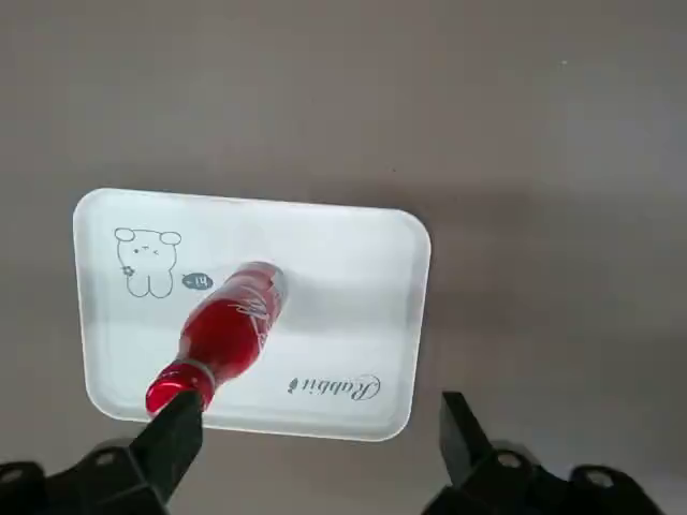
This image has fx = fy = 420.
Tell me: point (310, 23) or point (58, 453), which is nearer the camera?
That's point (310, 23).
Which object lies further away from the lens, point (103, 137) or point (267, 414)?
The farther one is point (267, 414).
What's the camera depth reading for point (465, 218)?
Depth: 35.7 cm.
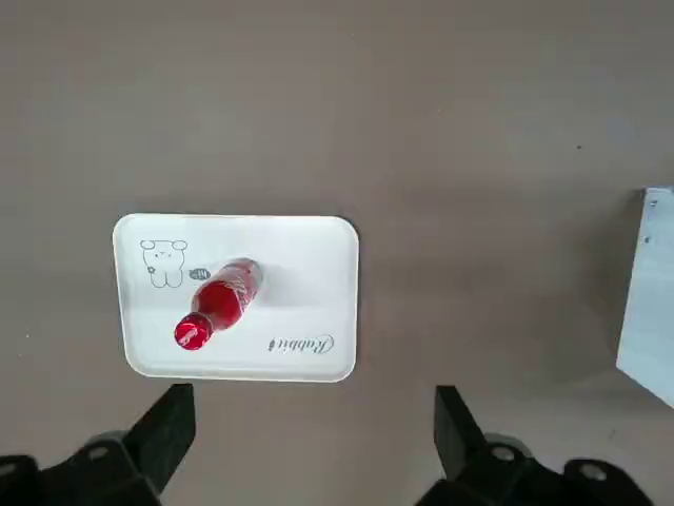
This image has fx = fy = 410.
Tell me: point (373, 329) or point (362, 41), which is nearer the camera?
That's point (362, 41).
Which object lies further away from the lens, point (627, 450) or point (336, 39)?
The farther one is point (627, 450).
What's the camera depth reading for point (273, 483)?
Depth: 59.6 cm.
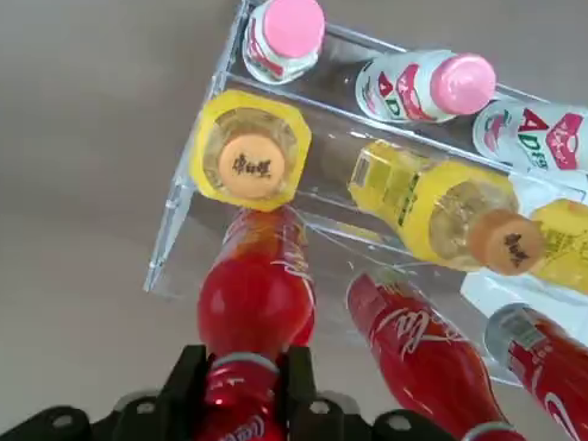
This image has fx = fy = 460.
Tell me: point (521, 413) or point (438, 420), which is nearer the camera?
That's point (438, 420).
Which object lies further away from the lens, point (227, 290) or point (464, 84)?
The farther one is point (464, 84).
What's the camera depth reading for point (561, 61)?
Depth: 51.4 cm.
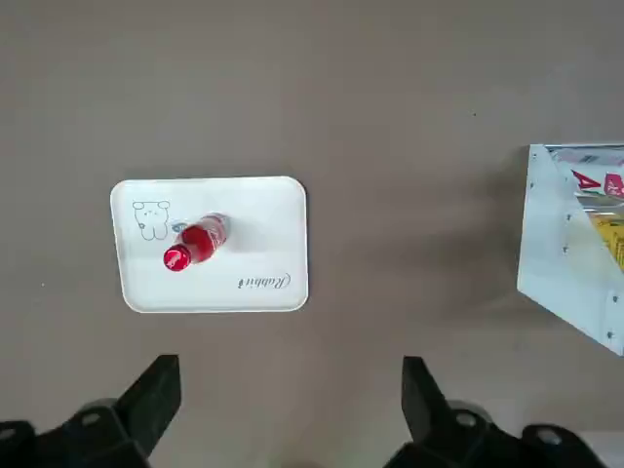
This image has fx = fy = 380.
Tell me: point (515, 380) or point (200, 91), which is nearer the camera?
That's point (200, 91).
Which object lies further away from the lens, point (375, 443) or point (180, 109)?
The farther one is point (375, 443).
What's the camera depth reading for point (567, 385)?
Depth: 66.8 cm.
